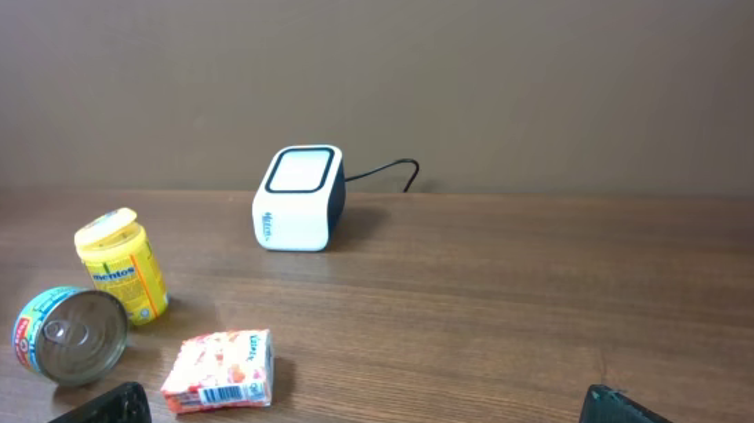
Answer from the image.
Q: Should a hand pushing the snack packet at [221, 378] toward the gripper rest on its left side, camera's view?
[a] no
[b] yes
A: b
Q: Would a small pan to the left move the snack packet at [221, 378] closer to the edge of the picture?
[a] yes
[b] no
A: b
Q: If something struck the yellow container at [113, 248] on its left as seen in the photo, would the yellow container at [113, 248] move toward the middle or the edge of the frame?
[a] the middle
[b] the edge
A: a
